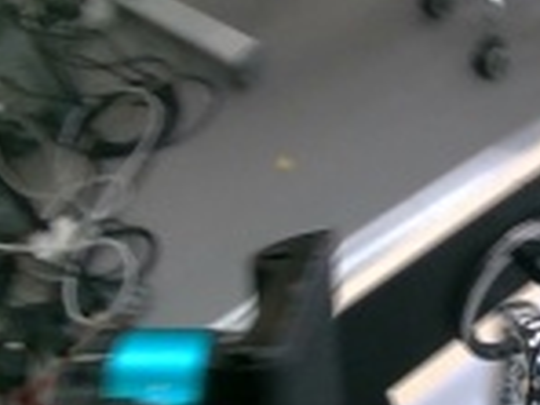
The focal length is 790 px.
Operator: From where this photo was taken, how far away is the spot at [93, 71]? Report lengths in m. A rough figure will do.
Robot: Looks like 1.75 m.
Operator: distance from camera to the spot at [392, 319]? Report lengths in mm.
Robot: Estimated at 125 mm.
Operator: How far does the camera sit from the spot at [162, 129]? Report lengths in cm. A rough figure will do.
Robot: Around 156 cm.
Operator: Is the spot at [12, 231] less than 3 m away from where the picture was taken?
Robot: yes
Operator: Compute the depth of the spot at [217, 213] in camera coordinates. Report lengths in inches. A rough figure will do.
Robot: Looks like 55 in.
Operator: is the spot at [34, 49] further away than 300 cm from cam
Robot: no
